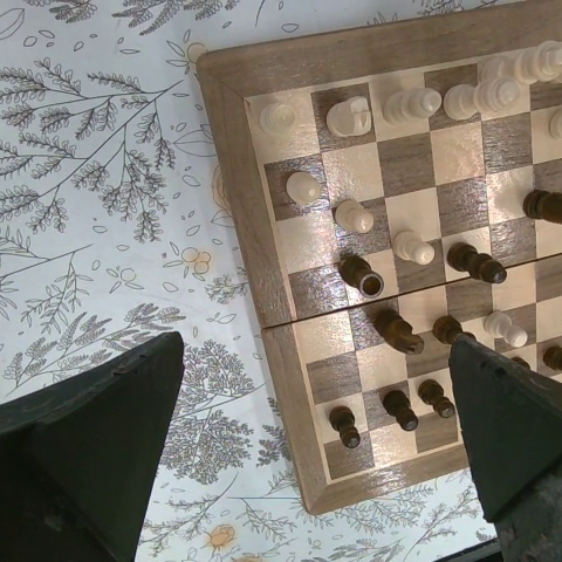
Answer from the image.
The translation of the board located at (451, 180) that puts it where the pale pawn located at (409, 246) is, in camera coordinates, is 2.6 centimeters to the left, 3.8 centimeters down and 1.1 centimeters back.
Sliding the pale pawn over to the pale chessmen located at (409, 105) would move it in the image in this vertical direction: up.
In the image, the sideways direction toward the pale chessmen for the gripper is right.
